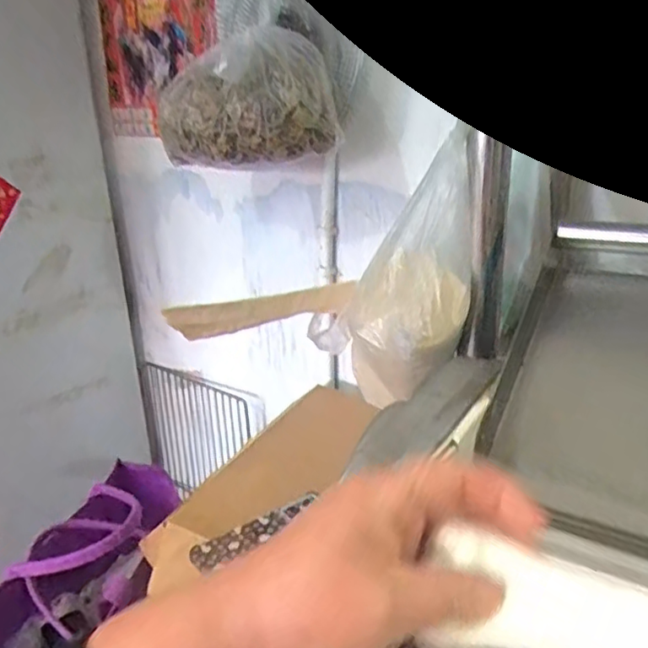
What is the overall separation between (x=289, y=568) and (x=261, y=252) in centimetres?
89.9

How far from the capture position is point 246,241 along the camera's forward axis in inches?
43.32

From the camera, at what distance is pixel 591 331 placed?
1.609 feet

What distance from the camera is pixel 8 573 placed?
2.483ft

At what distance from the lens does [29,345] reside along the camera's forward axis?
1087mm

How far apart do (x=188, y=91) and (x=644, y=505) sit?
2.196 feet

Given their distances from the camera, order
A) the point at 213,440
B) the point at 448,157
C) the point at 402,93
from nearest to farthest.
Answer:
the point at 448,157 < the point at 402,93 < the point at 213,440

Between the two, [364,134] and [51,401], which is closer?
[364,134]

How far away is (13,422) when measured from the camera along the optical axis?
112.7cm

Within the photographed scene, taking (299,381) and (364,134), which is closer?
(364,134)

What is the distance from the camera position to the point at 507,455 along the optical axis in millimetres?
447

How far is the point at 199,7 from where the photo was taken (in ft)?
3.22

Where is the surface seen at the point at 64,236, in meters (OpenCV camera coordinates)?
(-0.437, -0.147, 1.064)

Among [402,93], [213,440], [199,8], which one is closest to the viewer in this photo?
[402,93]

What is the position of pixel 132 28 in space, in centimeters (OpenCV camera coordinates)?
(-31.8, -49.2, 105.2)

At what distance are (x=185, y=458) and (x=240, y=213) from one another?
0.53 metres

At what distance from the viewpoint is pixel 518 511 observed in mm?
262

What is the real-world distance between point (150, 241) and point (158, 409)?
1.185ft

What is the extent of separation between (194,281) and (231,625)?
1.02 metres

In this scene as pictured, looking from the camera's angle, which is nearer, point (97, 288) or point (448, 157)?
point (448, 157)

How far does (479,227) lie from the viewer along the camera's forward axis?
0.55 m

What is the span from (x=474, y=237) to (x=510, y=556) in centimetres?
34.2

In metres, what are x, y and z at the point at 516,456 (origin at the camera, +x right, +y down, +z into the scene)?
(0.136, 0.093, 0.445)
